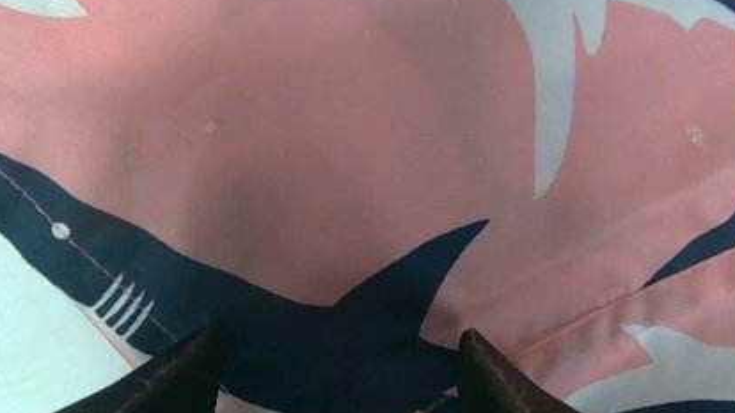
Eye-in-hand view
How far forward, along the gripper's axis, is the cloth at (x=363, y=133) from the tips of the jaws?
1.9 centimeters

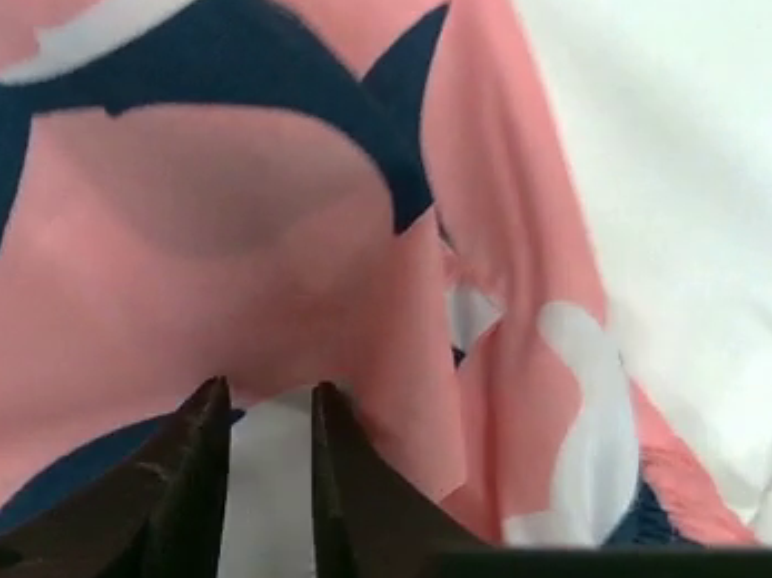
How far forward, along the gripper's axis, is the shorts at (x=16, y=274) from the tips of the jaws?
1.1 centimeters

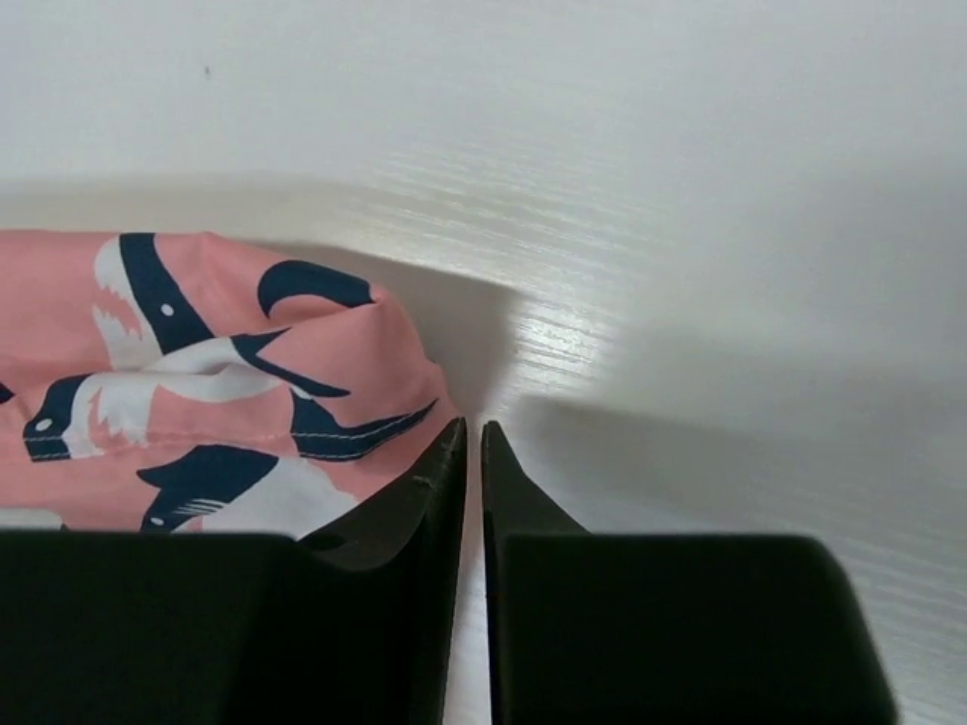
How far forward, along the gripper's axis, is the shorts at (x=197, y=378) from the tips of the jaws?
1.0 centimeters

